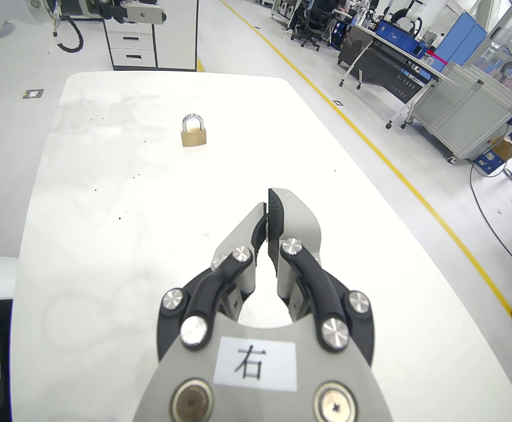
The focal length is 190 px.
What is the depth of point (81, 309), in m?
0.193
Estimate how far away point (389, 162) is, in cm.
183.0
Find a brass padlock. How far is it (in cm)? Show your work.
Pixel: (193, 136)
Edges: (181, 131), (204, 128)
Size in the image = sqrt((204 - 181)^2 + (131 - 128)^2) = 23 px
Real size: about 4.1 cm
Depth = focal length * real size / size in the image = 190 * 4.1 / 23 = 33.9 cm
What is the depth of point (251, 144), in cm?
39.7
